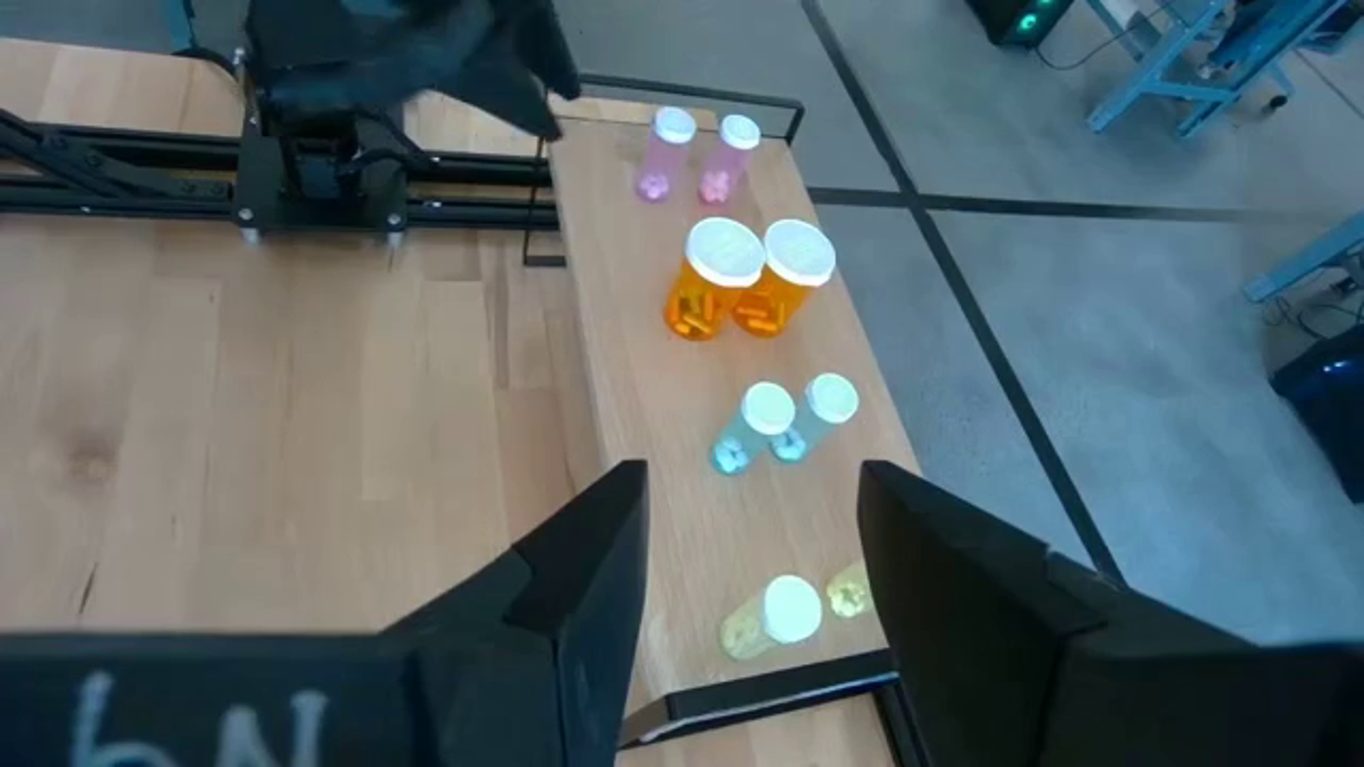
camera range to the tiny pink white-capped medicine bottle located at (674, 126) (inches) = 17.6
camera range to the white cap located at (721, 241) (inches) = 15.5
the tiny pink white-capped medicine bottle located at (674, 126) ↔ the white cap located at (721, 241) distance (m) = 0.104
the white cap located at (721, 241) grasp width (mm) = 44
